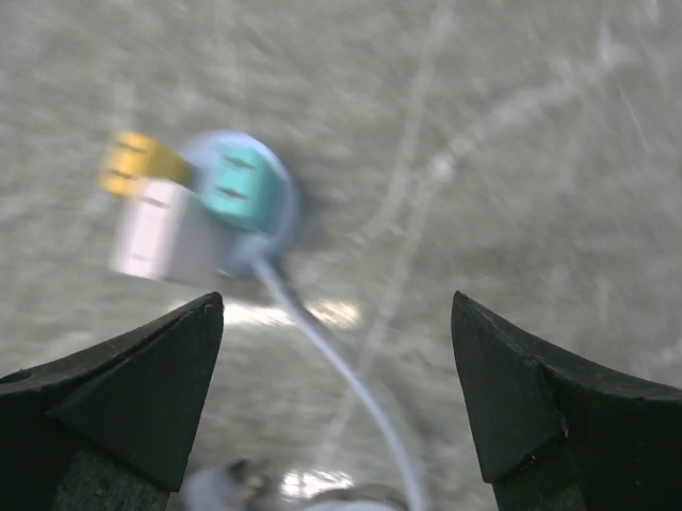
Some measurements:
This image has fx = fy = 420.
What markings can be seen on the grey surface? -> The grey surface has pale streaks and scuff marks across it.
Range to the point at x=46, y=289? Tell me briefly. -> 34.9cm, roughly.
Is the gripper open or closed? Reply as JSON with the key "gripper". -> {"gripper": "open"}
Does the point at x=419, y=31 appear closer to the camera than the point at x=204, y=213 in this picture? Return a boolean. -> false
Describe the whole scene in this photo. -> Two dark gripper fingers reach in from the bottom corners over a scuffed grey surface. Beyond them, a yellow block, a teal block and a pale block sit on or against a round blue-grey object with a long curved handle or cord. The background is blurry, and more objects are partly visible at the bottom edge.
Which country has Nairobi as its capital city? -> Kenya
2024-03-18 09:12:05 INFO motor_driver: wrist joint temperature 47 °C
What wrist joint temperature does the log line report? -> The log line reports a wrist joint temperature of 47 °C.
